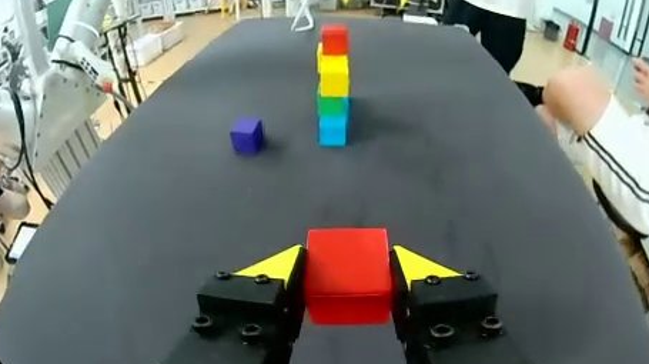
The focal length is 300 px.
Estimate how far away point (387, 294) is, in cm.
9.0
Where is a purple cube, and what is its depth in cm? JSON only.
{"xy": [246, 136], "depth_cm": 32.2}
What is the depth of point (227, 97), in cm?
44.0
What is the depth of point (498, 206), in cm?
28.4
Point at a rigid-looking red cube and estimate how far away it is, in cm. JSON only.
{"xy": [347, 261], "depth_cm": 10.0}
